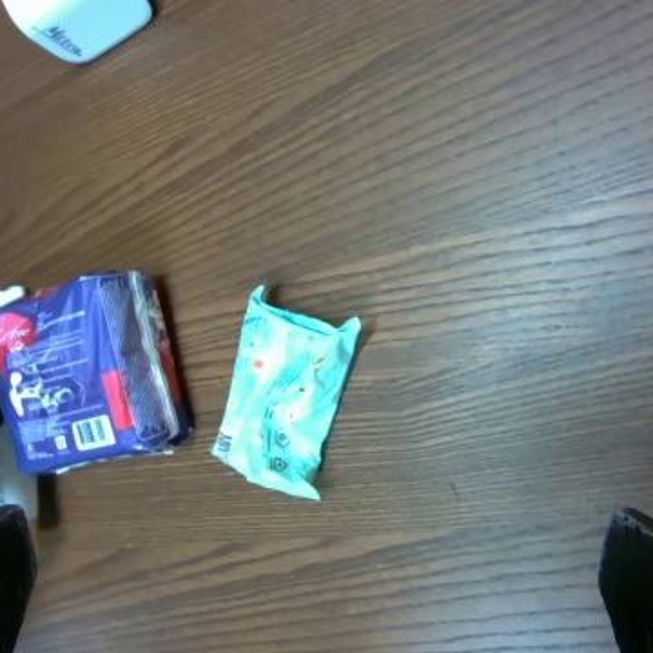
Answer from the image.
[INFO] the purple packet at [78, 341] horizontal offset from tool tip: left 15 centimetres
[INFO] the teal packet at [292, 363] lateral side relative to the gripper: left
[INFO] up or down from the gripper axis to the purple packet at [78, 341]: down
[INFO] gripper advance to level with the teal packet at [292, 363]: 23 centimetres
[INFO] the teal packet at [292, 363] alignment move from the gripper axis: left 1 centimetre, down 9 centimetres
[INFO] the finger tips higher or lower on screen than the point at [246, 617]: higher
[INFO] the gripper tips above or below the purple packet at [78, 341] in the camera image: below
